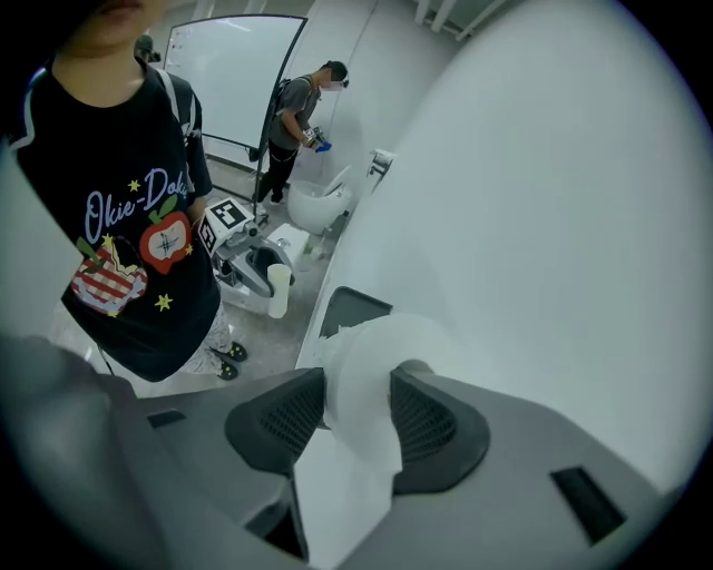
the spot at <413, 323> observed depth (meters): 0.103
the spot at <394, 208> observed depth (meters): 0.473
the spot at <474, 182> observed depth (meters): 0.183
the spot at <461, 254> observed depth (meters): 0.171
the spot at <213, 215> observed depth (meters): 0.216
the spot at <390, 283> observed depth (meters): 0.308
